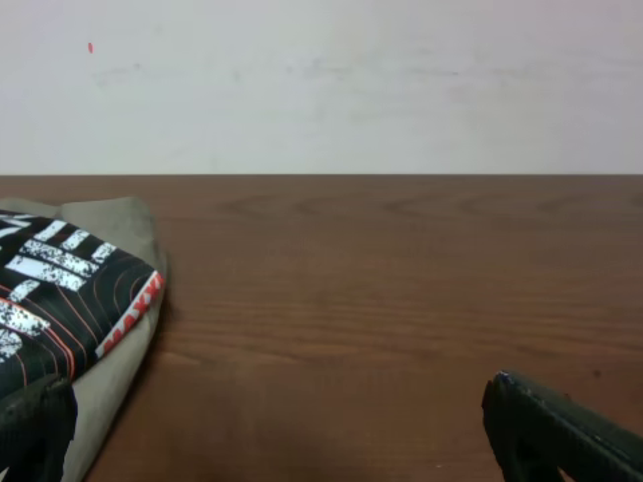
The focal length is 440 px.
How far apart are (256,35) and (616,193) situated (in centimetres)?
51.3

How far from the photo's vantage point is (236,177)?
0.60 m

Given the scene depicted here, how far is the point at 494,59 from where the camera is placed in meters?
0.56

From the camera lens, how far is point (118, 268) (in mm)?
284

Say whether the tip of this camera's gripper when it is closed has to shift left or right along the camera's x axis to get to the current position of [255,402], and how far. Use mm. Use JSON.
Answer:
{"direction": "left", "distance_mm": 35}

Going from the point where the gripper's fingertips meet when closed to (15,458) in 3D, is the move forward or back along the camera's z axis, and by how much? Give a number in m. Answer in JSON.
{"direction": "back", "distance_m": 0.025}

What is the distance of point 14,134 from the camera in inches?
21.81

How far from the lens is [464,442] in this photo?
275 mm

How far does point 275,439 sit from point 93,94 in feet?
1.62

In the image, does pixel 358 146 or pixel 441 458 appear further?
pixel 358 146

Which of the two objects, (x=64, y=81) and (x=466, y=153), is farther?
(x=466, y=153)

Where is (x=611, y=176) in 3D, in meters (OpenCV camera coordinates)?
(0.418, -0.094, 0.665)

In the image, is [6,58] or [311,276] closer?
[311,276]

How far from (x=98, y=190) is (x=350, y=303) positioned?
377 millimetres

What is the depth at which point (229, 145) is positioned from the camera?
0.59 m

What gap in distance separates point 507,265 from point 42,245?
0.41 meters

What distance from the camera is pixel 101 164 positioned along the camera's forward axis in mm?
585

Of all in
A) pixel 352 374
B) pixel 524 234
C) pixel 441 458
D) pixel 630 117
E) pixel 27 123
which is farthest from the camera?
pixel 630 117

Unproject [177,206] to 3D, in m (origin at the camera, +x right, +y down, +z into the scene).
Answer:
(-0.176, -0.042, 0.517)

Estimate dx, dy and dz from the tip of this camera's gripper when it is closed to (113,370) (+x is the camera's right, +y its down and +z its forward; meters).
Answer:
(-0.122, 0.048, 0.168)

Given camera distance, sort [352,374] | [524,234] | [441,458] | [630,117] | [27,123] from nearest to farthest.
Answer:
[441,458] < [352,374] < [524,234] < [27,123] < [630,117]

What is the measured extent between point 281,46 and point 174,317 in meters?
0.36

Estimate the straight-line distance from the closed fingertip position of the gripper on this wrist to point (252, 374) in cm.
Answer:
22.5

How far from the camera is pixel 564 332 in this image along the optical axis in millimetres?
369

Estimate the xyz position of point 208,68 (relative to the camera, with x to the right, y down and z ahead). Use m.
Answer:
(-0.142, -0.216, 0.535)

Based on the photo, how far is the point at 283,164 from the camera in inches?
23.90

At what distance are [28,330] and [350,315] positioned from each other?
0.23 meters
